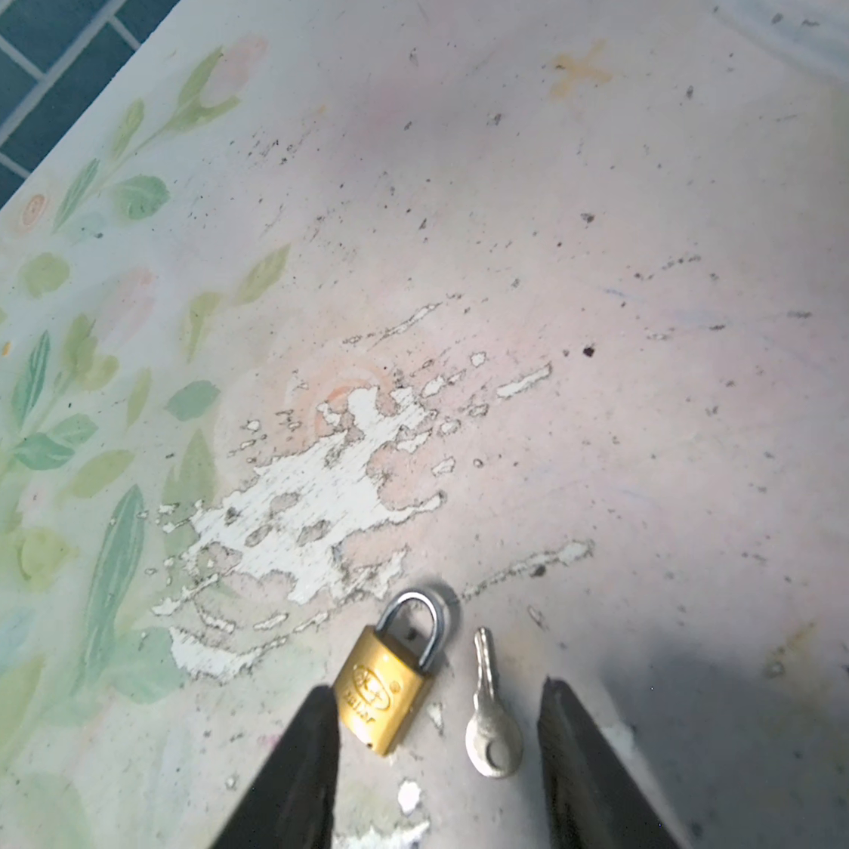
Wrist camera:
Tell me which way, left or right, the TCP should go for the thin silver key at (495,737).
It's right for the thin silver key at (495,737).
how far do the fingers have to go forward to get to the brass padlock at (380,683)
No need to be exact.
1 inch more.
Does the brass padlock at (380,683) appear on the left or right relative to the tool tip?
Left.
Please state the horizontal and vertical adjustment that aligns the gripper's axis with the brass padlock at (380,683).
In the gripper frame, pointing the fingers straight at the brass padlock at (380,683) calls for a shift of 0.4 inches left and 0.9 inches down.
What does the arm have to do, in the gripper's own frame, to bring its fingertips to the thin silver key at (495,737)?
You'd move 0.6 inches right, 1.1 inches down and 0.5 inches forward.
